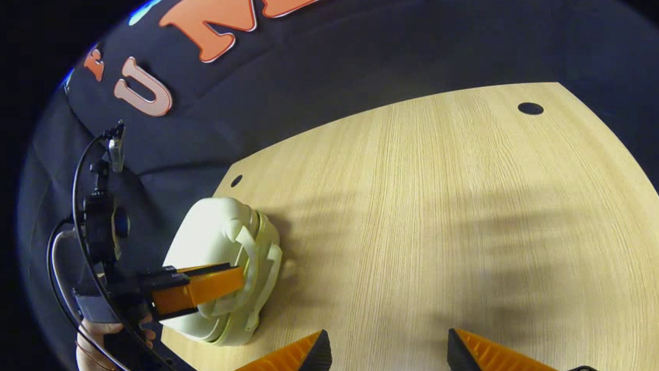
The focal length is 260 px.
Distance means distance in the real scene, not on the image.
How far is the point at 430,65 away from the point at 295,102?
346 millimetres

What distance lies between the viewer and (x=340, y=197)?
1.432ft

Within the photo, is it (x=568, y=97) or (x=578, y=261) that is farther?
(x=568, y=97)

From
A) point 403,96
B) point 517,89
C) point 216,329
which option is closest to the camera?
point 216,329

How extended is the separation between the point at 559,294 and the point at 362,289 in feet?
0.789

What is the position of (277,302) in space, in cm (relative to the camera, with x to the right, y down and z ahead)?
(-9.1, 20.0, 35.0)

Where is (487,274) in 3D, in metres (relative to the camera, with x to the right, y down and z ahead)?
(0.172, 0.106, 0.220)

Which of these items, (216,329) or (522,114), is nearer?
(216,329)

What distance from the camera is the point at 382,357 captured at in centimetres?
21.5

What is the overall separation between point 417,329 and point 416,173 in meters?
0.269

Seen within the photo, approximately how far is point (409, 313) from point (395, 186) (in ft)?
0.738

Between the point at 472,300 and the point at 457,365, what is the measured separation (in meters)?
0.148

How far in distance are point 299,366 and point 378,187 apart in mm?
343

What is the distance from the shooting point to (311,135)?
69.9 cm

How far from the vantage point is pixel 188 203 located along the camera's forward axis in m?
1.031

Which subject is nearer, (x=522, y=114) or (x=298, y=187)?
(x=522, y=114)

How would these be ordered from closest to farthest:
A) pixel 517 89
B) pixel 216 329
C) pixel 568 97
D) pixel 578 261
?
pixel 578 261, pixel 216 329, pixel 568 97, pixel 517 89

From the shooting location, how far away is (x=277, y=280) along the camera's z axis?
381 mm

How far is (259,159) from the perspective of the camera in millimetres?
795

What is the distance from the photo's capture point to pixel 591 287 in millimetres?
134

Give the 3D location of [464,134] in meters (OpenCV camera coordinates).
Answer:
(0.234, -0.115, 0.400)

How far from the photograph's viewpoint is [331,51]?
0.484 metres

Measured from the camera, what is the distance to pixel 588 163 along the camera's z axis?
0.227m
